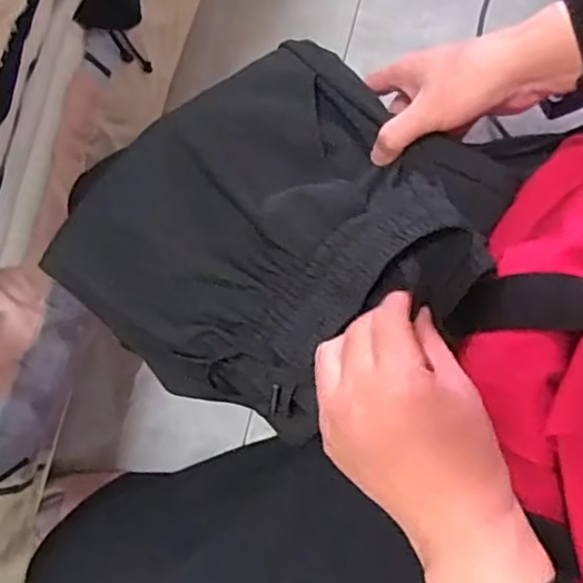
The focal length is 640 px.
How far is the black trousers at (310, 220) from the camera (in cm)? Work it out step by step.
Edges: (445, 137), (189, 399)
Real span ≈ 24.8 cm
Span in the image = √((445 - 189)² + (399 - 137)²) = 366 px
Distance = focal length × real span / span in the image = 640 × 24.8 / 366 = 43.4 cm
